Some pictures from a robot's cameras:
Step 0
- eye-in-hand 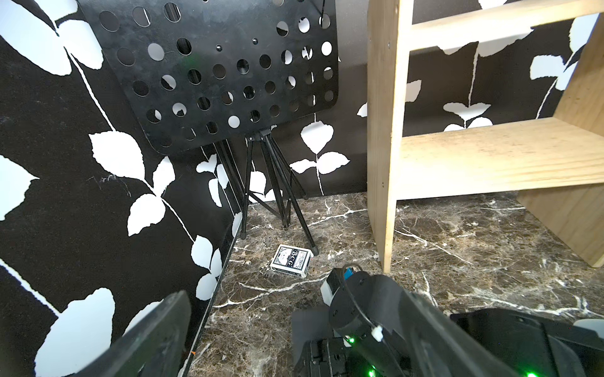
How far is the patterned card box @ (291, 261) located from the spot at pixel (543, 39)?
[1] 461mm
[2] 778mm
[2] 778mm
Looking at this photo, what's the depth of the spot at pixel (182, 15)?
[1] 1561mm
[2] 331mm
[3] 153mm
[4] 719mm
[2] 331mm
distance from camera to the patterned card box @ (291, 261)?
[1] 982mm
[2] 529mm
[2] 529mm
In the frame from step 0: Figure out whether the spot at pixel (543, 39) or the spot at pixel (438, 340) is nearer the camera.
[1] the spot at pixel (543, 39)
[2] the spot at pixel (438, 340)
[2] the spot at pixel (438, 340)
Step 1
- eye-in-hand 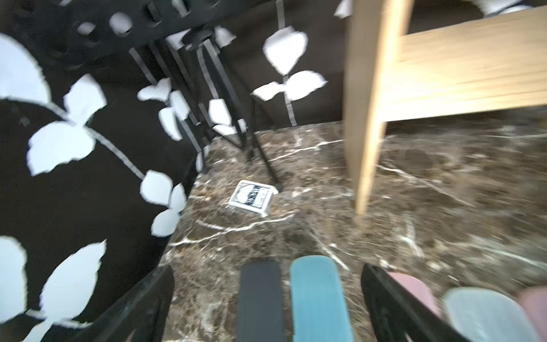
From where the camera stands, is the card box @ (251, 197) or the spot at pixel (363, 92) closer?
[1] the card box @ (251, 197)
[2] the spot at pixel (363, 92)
[2] the spot at pixel (363, 92)
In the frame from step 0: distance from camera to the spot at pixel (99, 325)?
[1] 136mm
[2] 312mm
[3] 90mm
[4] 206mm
[2] 312mm
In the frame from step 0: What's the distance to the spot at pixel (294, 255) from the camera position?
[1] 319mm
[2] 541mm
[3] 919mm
[2] 541mm
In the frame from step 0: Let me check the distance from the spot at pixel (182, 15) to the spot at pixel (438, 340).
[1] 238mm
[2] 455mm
[2] 455mm
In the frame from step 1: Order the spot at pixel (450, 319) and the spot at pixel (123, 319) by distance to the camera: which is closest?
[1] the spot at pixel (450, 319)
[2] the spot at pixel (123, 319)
[2] the spot at pixel (123, 319)
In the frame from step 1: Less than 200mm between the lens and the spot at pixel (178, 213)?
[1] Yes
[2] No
[2] No
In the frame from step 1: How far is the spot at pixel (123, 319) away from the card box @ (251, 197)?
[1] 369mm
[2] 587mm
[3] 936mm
[1] 369mm
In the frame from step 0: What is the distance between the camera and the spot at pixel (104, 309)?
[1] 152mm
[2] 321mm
[2] 321mm
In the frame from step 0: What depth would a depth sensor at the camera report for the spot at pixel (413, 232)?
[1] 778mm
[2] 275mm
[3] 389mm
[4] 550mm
[4] 550mm
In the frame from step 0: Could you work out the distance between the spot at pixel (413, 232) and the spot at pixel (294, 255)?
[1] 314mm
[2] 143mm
[1] 314mm
